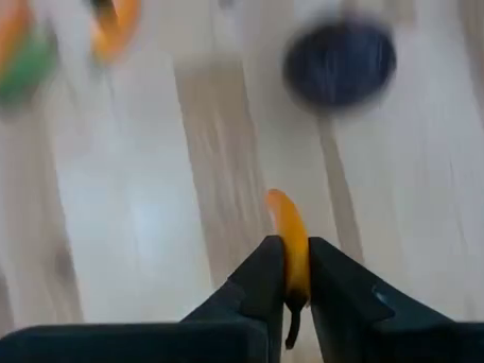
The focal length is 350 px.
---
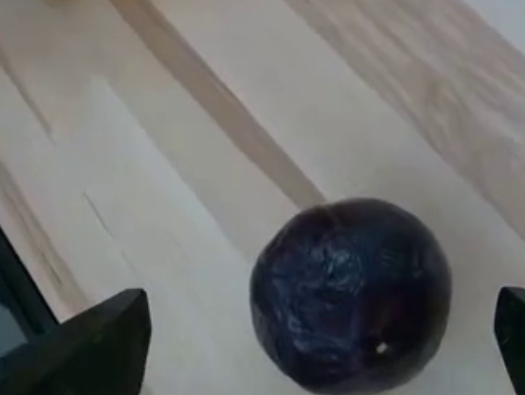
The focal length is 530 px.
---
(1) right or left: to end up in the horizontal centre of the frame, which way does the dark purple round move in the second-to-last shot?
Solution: left
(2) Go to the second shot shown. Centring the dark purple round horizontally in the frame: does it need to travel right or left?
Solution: left
